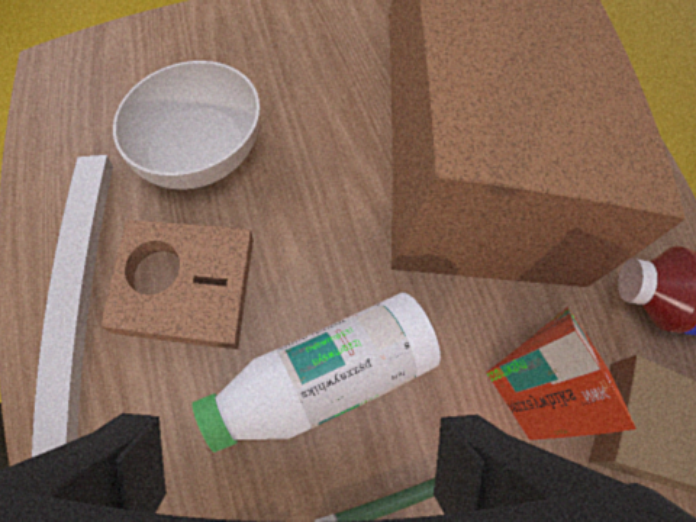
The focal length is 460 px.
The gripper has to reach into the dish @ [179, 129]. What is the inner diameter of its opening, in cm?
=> 9.8
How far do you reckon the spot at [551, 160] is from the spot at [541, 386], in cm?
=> 11.6
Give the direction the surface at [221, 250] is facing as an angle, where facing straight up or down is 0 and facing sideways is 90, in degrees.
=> 0
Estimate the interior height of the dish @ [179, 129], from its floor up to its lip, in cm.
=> 3.6
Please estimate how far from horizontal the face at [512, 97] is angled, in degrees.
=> 0
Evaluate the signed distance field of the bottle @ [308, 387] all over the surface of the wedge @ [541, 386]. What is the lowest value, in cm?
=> 4.0
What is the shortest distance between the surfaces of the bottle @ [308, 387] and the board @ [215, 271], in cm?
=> 1.6
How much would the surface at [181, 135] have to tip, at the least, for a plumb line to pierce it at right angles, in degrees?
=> 0
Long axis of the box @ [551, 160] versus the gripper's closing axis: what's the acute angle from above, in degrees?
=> 85
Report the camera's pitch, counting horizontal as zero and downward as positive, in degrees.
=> 67
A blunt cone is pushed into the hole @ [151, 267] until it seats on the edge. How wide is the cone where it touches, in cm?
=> 3.6
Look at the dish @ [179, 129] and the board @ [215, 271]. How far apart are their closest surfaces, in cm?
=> 2.4
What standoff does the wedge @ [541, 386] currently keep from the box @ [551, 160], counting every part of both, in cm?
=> 1.5
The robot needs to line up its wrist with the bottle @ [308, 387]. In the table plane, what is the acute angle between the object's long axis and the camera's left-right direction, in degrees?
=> 27
